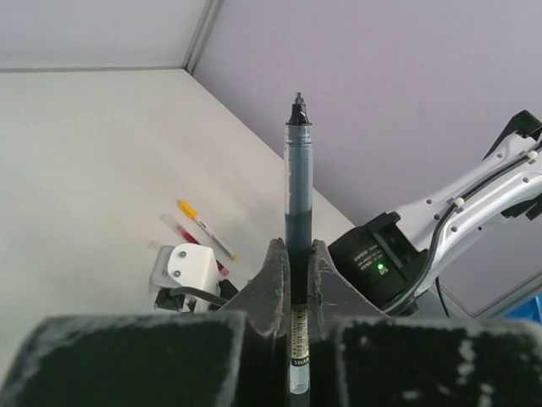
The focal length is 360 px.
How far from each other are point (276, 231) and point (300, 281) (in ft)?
2.08

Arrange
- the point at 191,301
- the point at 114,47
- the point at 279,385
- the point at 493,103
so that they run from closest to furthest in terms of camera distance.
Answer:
the point at 279,385 → the point at 191,301 → the point at 493,103 → the point at 114,47

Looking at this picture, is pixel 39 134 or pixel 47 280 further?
pixel 39 134

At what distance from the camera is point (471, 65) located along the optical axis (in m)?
0.69

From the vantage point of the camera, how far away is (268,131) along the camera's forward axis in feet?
3.29

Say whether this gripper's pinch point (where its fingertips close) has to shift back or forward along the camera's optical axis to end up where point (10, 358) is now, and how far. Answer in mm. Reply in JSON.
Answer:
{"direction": "forward", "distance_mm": 248}

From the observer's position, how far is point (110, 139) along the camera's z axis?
69.3 centimetres

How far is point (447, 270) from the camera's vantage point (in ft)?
2.77

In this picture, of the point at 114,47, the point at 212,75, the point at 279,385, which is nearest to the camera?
the point at 279,385

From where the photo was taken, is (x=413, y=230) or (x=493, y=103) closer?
(x=413, y=230)

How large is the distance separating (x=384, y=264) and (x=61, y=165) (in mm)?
525

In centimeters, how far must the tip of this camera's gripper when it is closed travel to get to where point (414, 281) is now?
20.0

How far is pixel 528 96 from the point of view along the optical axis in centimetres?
65.5

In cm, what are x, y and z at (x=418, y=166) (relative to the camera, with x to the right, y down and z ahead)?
(34.2, -8.5, 81.0)

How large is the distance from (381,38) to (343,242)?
0.61 metres

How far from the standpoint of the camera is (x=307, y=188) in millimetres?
122

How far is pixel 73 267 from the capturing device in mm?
493

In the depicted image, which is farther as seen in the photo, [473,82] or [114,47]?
[114,47]

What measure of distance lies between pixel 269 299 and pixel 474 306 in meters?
0.93

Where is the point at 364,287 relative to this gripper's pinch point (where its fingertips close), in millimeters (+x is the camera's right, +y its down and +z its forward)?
(69, 55, 164)

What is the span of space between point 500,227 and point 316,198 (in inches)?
16.50

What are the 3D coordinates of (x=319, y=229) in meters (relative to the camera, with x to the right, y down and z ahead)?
(0.110, 0.058, 0.804)

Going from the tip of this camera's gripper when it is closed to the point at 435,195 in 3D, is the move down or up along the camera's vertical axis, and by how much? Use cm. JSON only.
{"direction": "up", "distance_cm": 2.6}

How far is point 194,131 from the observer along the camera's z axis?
836 millimetres

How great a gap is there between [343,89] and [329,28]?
0.14 meters

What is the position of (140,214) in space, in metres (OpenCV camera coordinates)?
(-0.207, 0.018, 0.602)

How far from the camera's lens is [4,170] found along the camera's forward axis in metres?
0.55
